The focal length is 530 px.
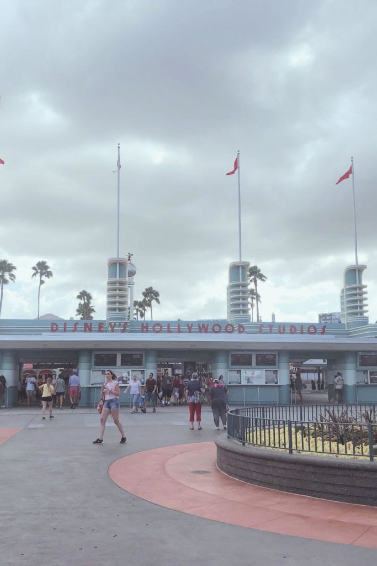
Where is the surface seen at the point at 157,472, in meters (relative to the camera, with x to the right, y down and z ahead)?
(-0.58, 3.53, 9.84)

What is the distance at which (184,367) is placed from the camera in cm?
4097

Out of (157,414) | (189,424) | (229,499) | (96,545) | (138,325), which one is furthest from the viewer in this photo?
(138,325)

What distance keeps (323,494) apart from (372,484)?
2.46ft

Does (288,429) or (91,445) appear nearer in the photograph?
(288,429)

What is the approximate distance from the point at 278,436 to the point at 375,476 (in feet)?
7.63

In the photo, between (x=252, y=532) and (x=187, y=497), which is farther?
(x=187, y=497)

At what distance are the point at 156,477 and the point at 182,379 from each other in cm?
2136

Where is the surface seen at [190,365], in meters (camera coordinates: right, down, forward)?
(0.12, 6.21, 39.75)

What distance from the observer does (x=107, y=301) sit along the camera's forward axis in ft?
116

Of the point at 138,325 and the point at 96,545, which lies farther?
the point at 138,325

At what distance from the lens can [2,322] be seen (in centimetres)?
3244

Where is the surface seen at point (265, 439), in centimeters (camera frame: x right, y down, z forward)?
(131, 267, 903)

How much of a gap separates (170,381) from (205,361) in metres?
4.00

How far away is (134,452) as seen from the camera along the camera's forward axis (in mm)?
12086

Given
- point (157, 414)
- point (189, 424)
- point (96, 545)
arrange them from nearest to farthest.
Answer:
point (96, 545)
point (189, 424)
point (157, 414)

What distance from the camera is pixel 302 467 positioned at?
8031 mm

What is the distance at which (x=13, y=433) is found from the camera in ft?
49.7

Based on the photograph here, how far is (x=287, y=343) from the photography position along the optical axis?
85.7ft

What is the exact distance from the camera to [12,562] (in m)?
5.20

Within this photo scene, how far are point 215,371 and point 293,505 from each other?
19.8 m

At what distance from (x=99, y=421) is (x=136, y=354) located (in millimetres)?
7675

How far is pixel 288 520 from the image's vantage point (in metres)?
6.68
